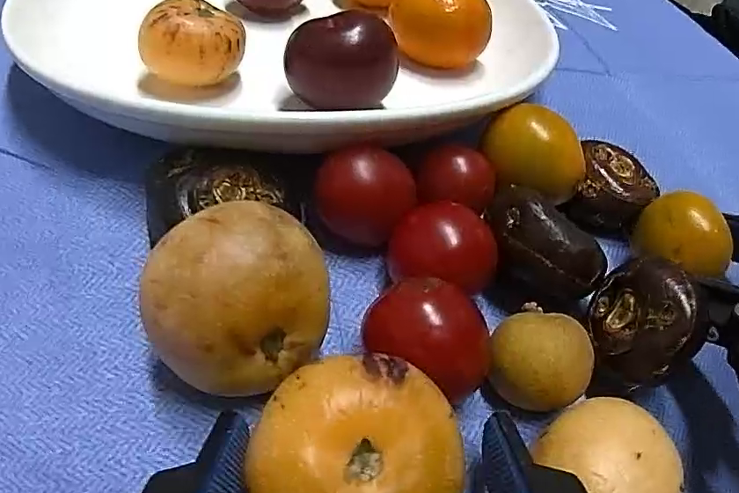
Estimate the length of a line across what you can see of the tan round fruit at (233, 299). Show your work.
Real span ≈ 4.2 cm
Edges: (160, 357), (312, 238)
Span in pixels = √((312 - 160)² + (357 - 238)²) = 193 px
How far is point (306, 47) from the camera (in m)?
0.169
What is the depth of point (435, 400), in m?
0.103
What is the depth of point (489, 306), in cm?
16.2
